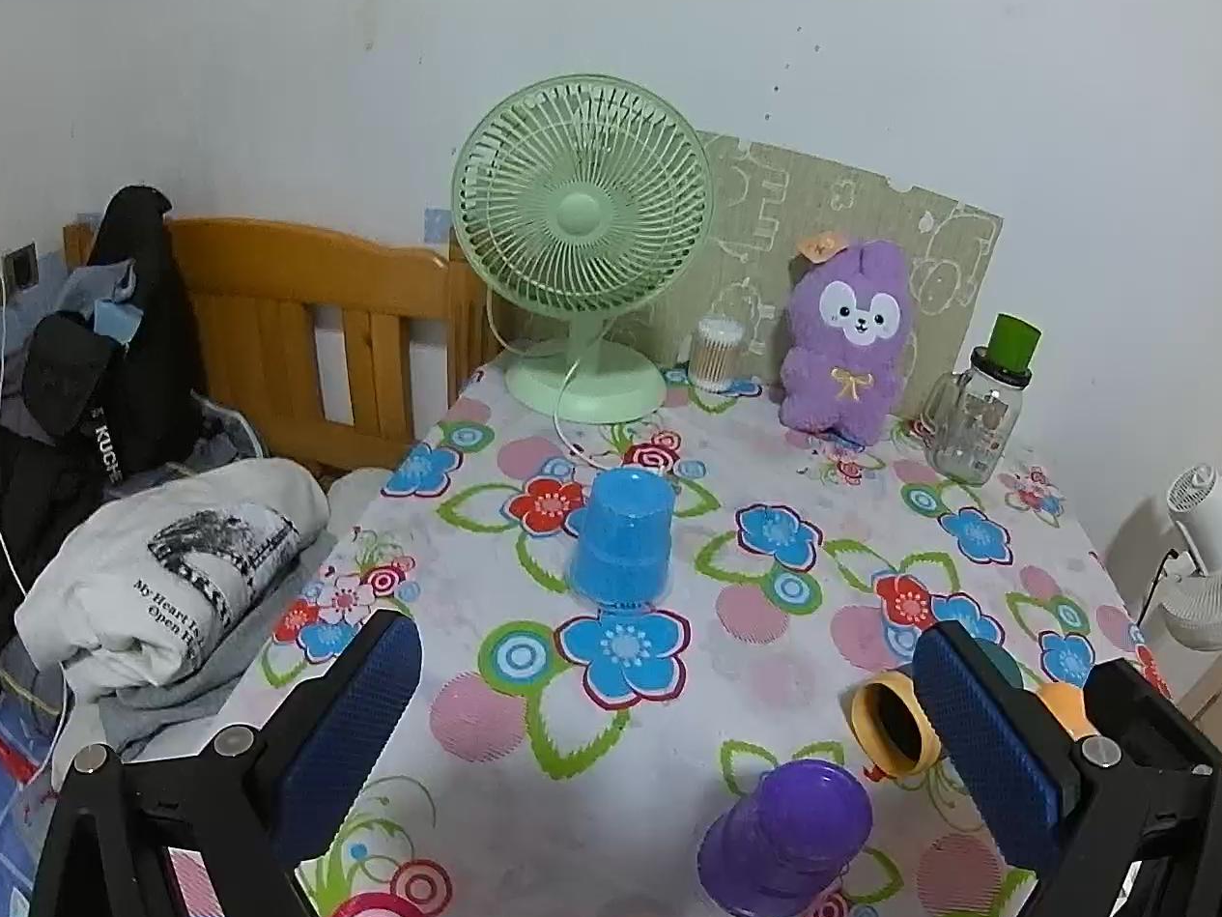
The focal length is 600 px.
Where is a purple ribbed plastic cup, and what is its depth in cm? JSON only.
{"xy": [778, 850], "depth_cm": 18.8}
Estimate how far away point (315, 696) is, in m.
0.07
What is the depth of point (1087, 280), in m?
0.61
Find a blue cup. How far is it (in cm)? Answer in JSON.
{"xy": [627, 519], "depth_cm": 35.5}
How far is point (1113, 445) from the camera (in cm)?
71.3
